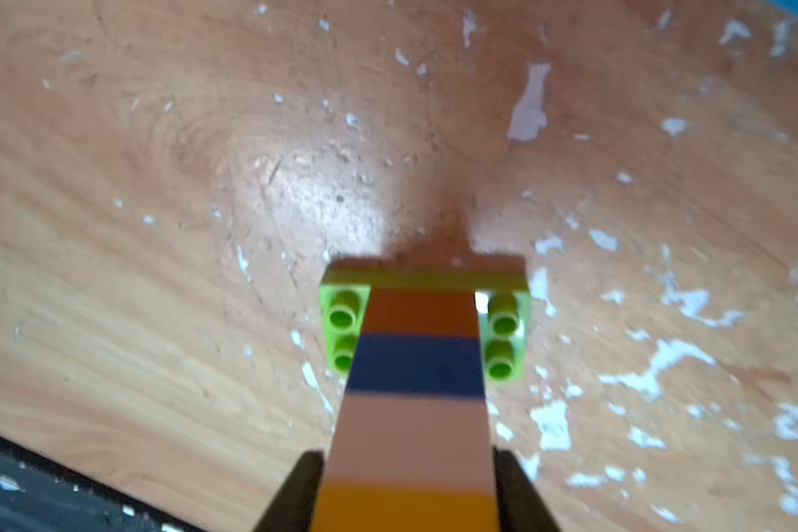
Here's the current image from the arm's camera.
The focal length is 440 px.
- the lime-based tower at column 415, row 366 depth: 10 cm.
